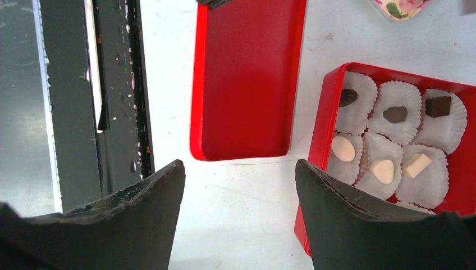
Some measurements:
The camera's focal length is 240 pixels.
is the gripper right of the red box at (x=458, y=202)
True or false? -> False.
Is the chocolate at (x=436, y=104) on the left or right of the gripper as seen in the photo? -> The chocolate at (x=436, y=104)? right.
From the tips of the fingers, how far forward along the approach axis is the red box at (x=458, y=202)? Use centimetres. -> Still 5.5 cm.
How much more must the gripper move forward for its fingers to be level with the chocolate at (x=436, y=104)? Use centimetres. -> 16.5 cm more.
